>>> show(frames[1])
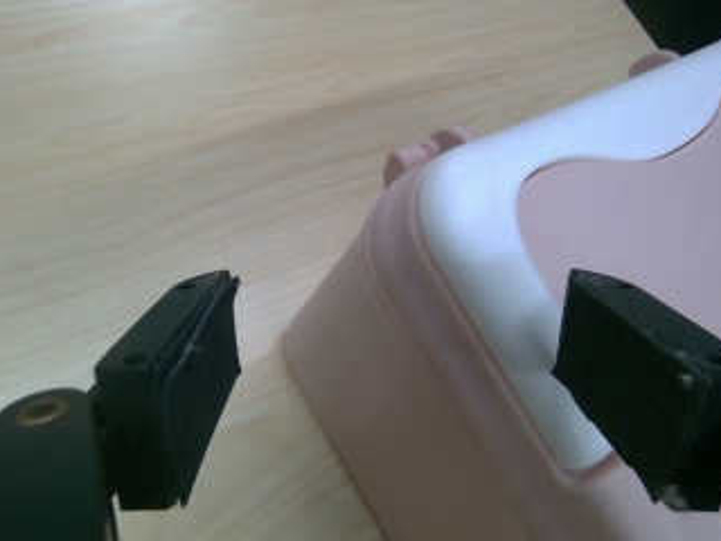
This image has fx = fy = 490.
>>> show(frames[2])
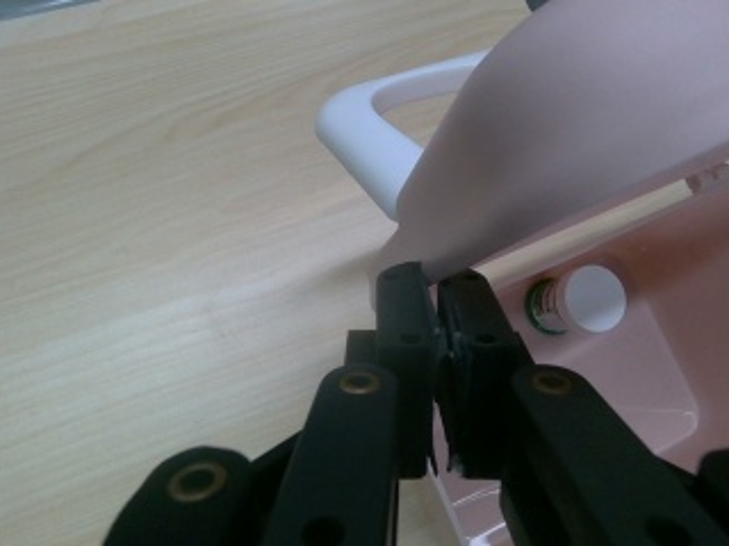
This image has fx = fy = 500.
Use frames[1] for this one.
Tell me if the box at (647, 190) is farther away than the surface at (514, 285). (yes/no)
Yes
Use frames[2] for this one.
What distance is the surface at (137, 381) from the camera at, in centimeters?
Maybe 30.6 cm.
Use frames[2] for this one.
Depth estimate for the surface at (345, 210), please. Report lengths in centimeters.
Roughly 34.2 cm from the viewpoint.
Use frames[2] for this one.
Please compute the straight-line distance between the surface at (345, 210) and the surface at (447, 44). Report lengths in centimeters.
About 15.6 cm, straight-line.
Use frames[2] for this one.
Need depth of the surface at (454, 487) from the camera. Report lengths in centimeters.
Looks like 30.8 cm.
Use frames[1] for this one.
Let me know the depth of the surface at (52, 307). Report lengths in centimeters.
The camera is 21.2 cm from the surface at (52, 307).
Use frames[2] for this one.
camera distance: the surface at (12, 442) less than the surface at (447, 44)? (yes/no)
Yes
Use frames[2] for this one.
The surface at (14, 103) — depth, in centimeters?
Looks like 33.0 cm.
